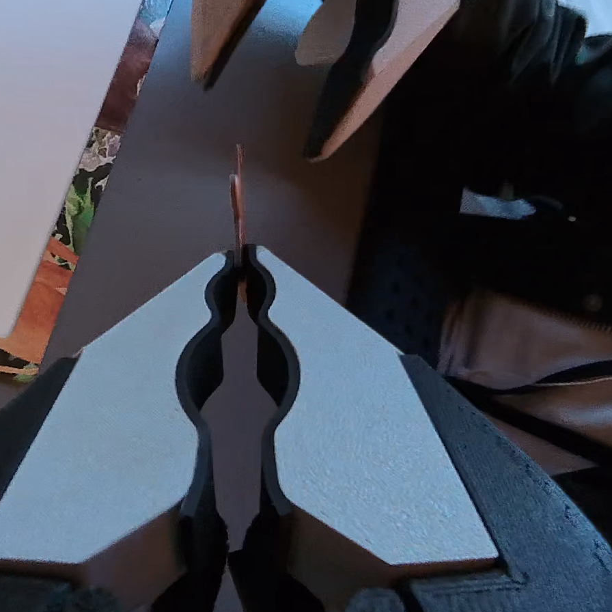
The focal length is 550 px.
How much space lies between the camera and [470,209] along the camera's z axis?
50.8 cm

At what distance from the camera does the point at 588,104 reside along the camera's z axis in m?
0.420

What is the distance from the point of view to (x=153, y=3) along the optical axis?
29.7cm

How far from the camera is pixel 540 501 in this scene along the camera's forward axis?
0.075 metres

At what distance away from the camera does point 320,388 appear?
90 mm

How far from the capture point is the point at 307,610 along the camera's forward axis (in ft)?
0.987

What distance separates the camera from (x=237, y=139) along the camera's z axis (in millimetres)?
336
